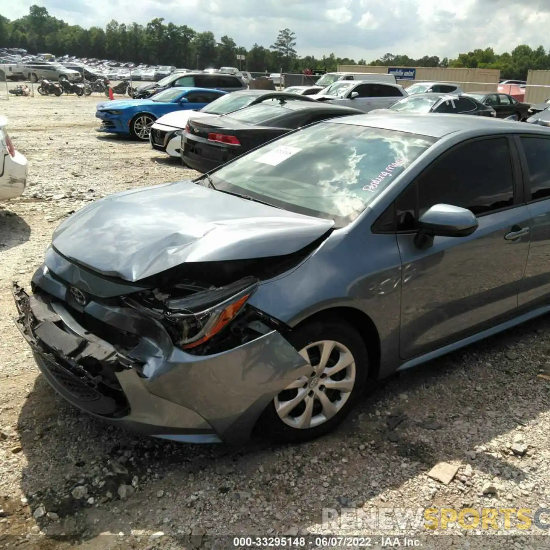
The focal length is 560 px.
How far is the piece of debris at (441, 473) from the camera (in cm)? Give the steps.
Endpoints: (432, 467), (454, 477)
Real size ~ 12.5 cm
Size in the image = sqrt((454 - 432)**2 + (477 - 467)**2) = 24 px
Distance from the camera = focal length * real size / size in the image = 560 * 12.5 / 24 = 291.7 cm
